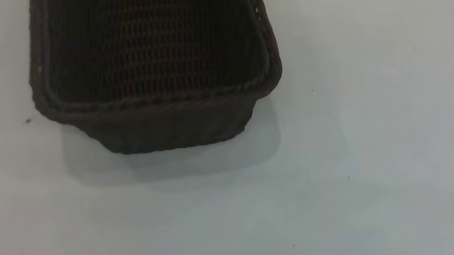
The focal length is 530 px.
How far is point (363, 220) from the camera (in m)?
0.492
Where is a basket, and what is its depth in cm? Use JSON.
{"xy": [151, 64], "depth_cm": 55.7}
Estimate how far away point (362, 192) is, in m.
0.508
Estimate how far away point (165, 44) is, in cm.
57.2
